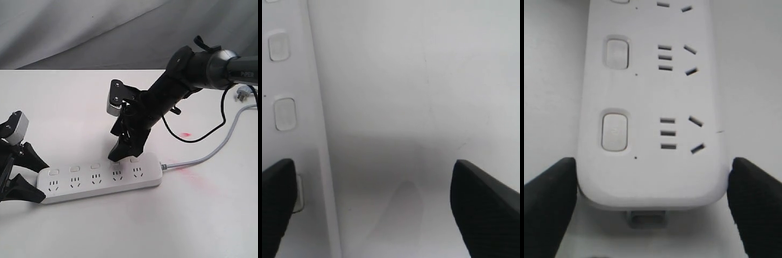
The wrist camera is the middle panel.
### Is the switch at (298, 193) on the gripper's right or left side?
left

